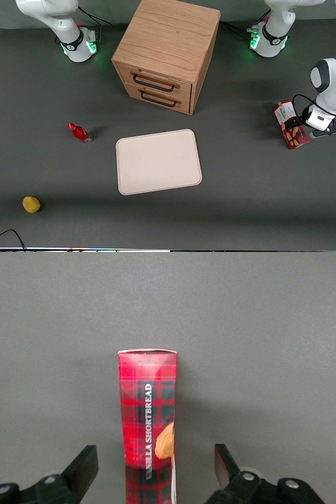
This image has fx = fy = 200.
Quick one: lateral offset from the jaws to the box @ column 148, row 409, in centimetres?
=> The sideways correction needed to align the end effector with the box @ column 148, row 409 is 0.3 centimetres left.
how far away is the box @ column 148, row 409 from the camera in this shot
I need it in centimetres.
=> Along the camera's viewing axis, the box @ column 148, row 409 is 14.2 centimetres out.
